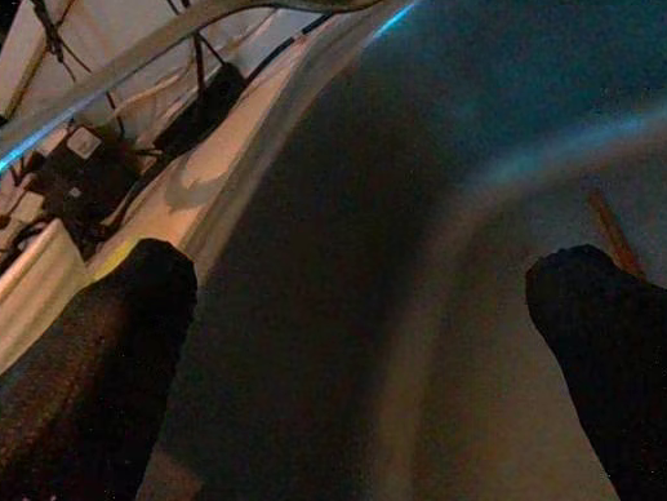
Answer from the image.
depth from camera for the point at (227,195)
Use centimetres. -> 34.4 cm
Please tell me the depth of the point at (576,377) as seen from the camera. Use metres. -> 0.088 m
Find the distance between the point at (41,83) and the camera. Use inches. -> 29.0 in
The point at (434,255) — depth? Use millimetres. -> 405 mm
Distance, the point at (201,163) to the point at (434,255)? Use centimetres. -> 23.3 cm
